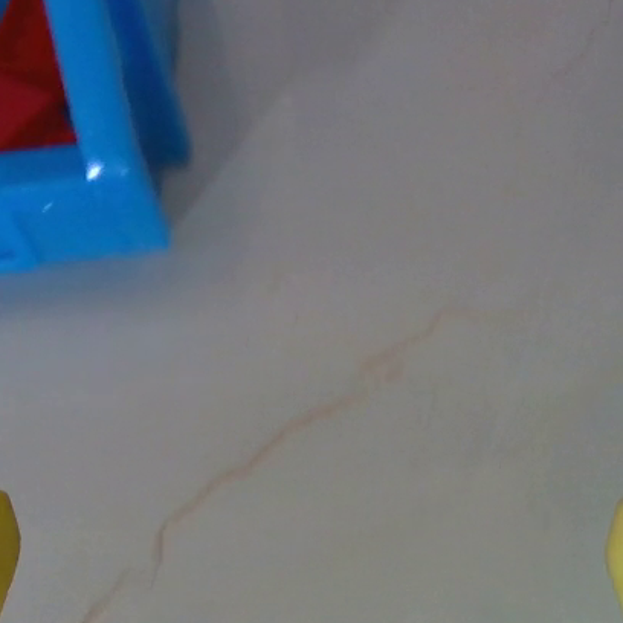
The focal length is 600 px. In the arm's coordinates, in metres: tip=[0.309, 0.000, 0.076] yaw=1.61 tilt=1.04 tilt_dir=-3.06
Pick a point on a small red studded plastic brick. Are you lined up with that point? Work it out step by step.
Small red studded plastic brick: at (5, 112)
Where the gripper would land if lowered vertically: (331, 584)
Gap right in the picture ≈ -0.107 m
Gap up in the picture ≈ 0.142 m
Picture right, in the arm's axes = (cos(yaw), sin(yaw)) = (cos(1.61), sin(1.61)) = (-0.039, 0.999)
Picture up, in the arm's axes = (-sin(yaw), cos(yaw)) = (-0.999, -0.039)
Move = gap right * picture right + gap up * picture up = -0.107 * (-0.039, 0.999) + 0.142 * (-0.999, -0.039) = (-0.138, -0.112) m
New position = tip + move = (0.309, 0.000) + (-0.138, -0.112) = (0.171, -0.112) m
Length of the move = sqrt((-0.138)^2 + (-0.112)^2) = 0.178 m
Lined up (within 0.02 m)? 0.178 >= 0.02, so no
